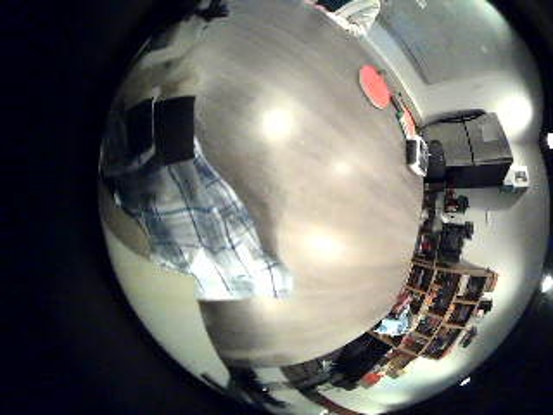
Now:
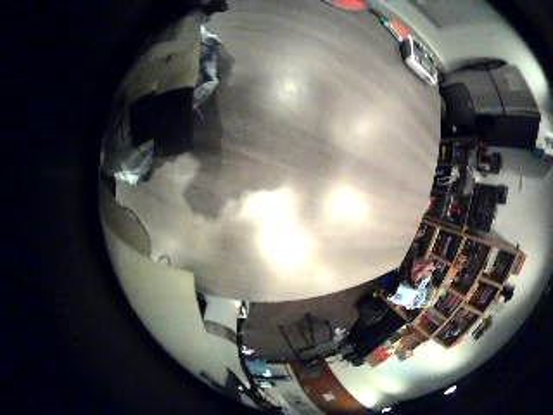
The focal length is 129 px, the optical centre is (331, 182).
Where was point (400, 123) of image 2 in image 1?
[399, 227]
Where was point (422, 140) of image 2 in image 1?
[410, 229]
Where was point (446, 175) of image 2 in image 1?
hidden
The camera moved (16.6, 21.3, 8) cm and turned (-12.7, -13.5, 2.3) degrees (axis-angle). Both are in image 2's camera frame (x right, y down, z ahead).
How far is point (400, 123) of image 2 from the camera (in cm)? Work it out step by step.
In image 1: (399, 227)
Lens distortion: too large to triangulate
Depth ≈ 29.4 cm
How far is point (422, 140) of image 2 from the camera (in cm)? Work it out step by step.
In image 1: (410, 229)
Lens distortion: too large to triangulate
Depth ≈ 34.6 cm
